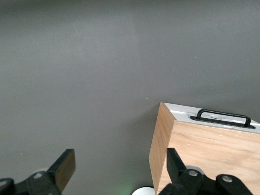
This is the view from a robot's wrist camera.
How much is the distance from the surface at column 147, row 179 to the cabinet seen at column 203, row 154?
35.9cm
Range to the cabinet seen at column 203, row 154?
Around 44.8cm.
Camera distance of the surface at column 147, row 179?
The depth is 71.1cm.
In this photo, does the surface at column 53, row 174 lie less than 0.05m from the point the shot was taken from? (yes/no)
no
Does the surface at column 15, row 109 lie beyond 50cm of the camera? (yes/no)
yes
